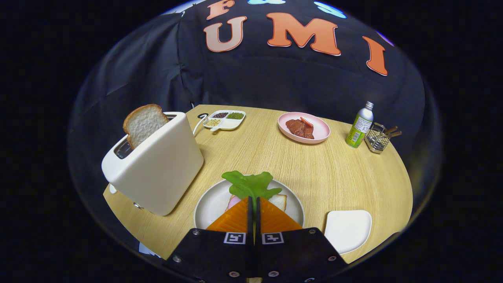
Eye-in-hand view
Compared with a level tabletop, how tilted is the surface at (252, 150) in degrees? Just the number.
0
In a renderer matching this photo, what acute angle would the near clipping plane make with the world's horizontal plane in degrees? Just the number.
51
